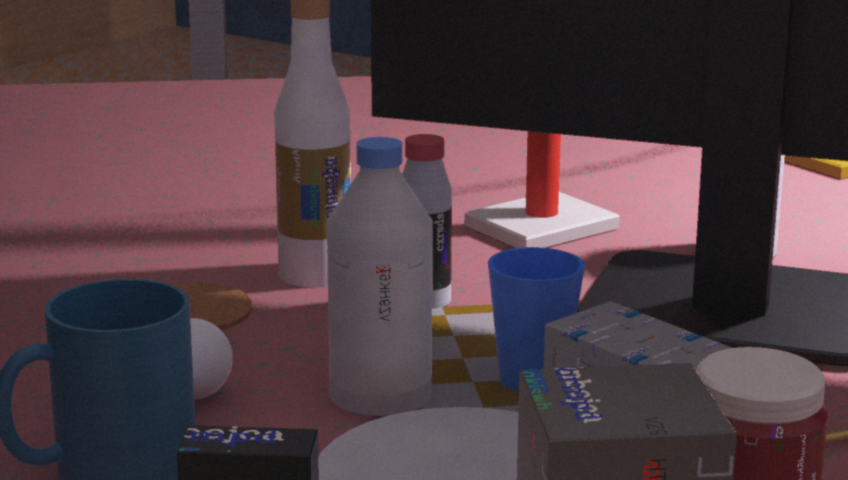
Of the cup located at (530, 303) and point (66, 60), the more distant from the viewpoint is point (66, 60).
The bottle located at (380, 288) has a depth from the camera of 106 centimetres.
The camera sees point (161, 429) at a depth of 97 centimetres.
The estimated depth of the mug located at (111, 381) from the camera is 95 centimetres.
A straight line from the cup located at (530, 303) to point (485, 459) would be 12 centimetres long.
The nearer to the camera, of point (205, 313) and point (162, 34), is point (205, 313).
